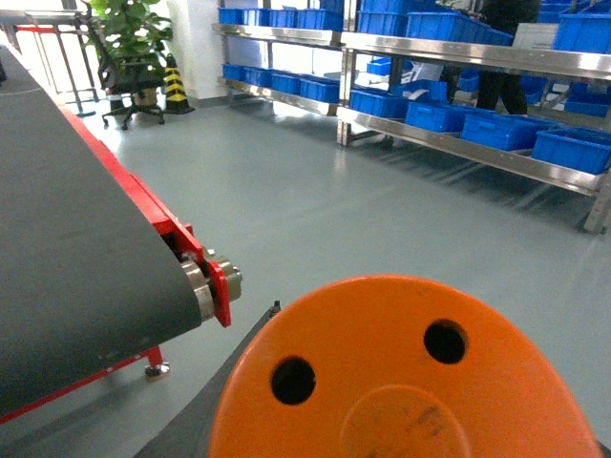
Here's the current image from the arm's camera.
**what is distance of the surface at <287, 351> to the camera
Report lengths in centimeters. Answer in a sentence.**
The distance from the camera to the surface at <287, 351> is 8.0 centimeters.

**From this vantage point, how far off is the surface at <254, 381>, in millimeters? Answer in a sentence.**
From where the picture was taken, the surface at <254, 381> is about 78 millimeters away.

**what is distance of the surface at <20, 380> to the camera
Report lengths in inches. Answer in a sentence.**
Relative to the camera, the surface at <20, 380> sits at a depth of 14.9 inches.

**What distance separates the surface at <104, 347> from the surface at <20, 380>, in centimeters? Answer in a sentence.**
The segment joining the surface at <104, 347> and the surface at <20, 380> has a length of 7.6 centimeters.

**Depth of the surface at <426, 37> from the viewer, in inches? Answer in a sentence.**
The distance between the lens and the surface at <426, 37> is 95.3 inches.

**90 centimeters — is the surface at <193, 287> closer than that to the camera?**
Yes.

